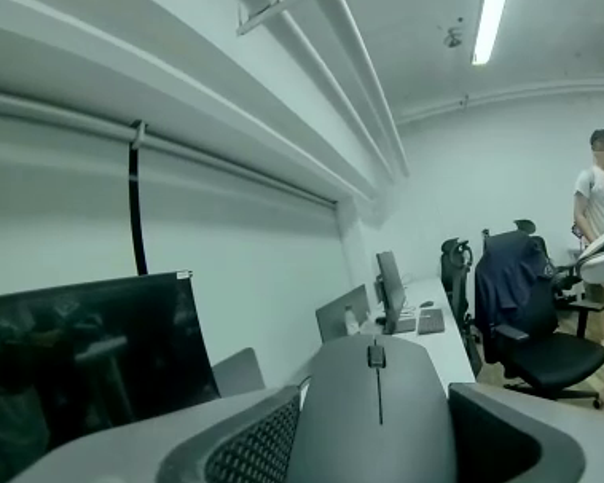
Camera distance of the spot at pixel (563, 287)? -> About 5.1 ft
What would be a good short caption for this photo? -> Gripper holding a computer mouse in an office
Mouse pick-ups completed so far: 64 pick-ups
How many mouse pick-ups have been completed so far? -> So far, 64 pick-ups have been completed.
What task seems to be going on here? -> The gripper seems to be picking up or moving a computer mouse at a desk.
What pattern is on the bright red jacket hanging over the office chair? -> The jacket is dark blue, not red.
From the camera's viewpoint, is the spot at pixel (257, 180) closer in than the spot at pixel (408, 278)? -> Yes
